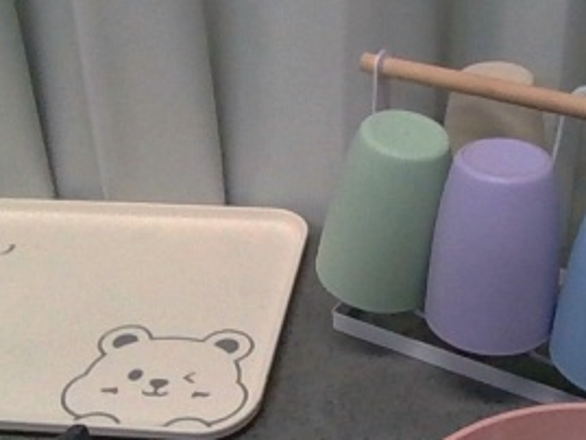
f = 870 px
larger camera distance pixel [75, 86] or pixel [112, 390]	pixel [75, 86]
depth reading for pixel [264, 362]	563 mm
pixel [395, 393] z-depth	538 mm
